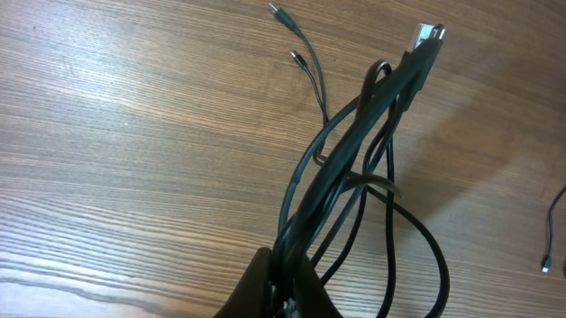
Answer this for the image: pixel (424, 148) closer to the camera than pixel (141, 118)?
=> No
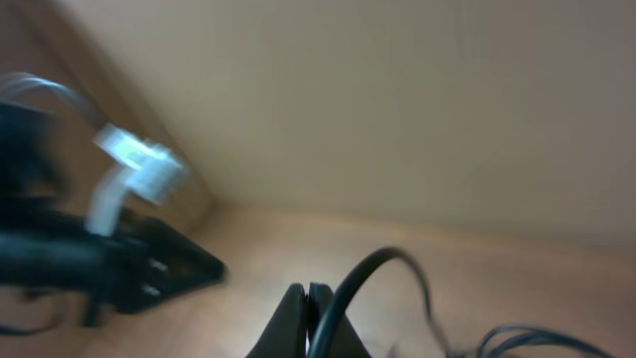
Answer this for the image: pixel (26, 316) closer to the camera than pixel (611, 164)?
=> No
